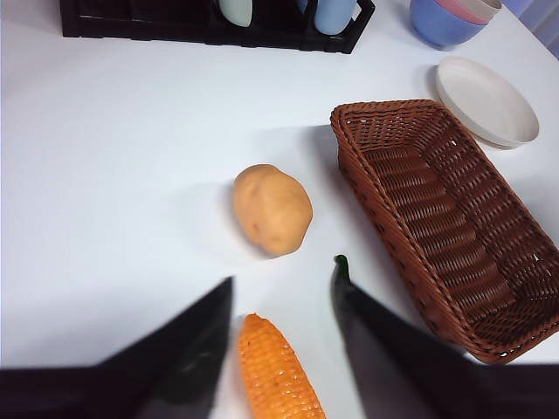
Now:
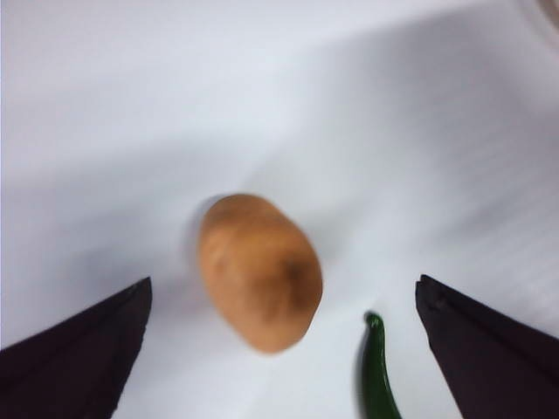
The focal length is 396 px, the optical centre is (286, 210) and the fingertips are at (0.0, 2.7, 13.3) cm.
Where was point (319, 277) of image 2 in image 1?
[311, 205]
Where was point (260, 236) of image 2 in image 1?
[278, 176]
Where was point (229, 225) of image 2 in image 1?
[258, 171]
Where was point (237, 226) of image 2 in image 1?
[263, 171]
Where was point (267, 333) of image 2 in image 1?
[283, 228]
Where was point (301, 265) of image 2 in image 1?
[302, 194]
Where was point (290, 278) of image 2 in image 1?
[296, 197]
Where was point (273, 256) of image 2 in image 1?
[286, 186]
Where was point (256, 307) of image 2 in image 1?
[278, 211]
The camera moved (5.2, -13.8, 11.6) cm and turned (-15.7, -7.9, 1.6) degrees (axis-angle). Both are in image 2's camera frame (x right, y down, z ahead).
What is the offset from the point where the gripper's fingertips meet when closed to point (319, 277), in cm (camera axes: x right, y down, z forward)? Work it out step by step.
Same point in image 1: (311, 205)
Lens distortion: small
Corrected for the turn = (311, 205) rotated by (15.7, 7.9, -1.6) degrees = (368, 90)
Disparity in y = 90 − 277 = -187 px
Pixels from centre = 90 − 210 = -120 px
Depth = (focal length × move down − pixels from centre × move ahead) / disparity = (396 × (-13.8) − (-120) × 11.6) / (-187) = (-5464.8 − (-1392)) / (-187) = -4072.8 / (-187) = 21.8 cm
Right of the camera = (x − centre x) × depth / focal length = (319 − 286) × 21.8 / 396 = 1.8 cm
Down from the camera = (y − centre y) × depth / focal length = (277 − 210) × 21.8 / 396 = 3.7 cm
From the fingertips = (right, down, depth) − fingertips = (1.8, 3.7, 21.8) − (0.0, 2.7, 13.3) = (1.8, 1.0, 8.5) cm
Between the fingers? no
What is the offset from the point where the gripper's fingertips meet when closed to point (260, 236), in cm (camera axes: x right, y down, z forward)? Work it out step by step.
Same point in image 1: (278, 176)
Lens distortion: small
Corrected for the turn = (278, 176) rotated by (15.7, 7.9, -1.6) degrees = (332, 60)
Disparity in y = 60 − 236 = -176 px
Pixels from centre = 60 − 210 = -150 px
Depth = (focal length × move down − pixels from centre × move ahead) / disparity = (396 × (-13.8) − (-150) × 11.6) / (-176) = (-5464.8 − (-1740)) / (-176) = -3724.8 / (-176) = 21.2 cm
Right of the camera = (x − centre x) × depth / focal length = (260 − 286) × 21.2 / 396 = -1.4 cm
Down from the camera = (y − centre y) × depth / focal length = (236 − 210) × 21.2 / 396 = 1.4 cm
From the fingertips = (right, down, depth) − fingertips = (-1.4, 1.4, 21.2) − (0.0, 2.7, 13.3) = (-1.4, -1.3, 7.9) cm
Between the fingers? no
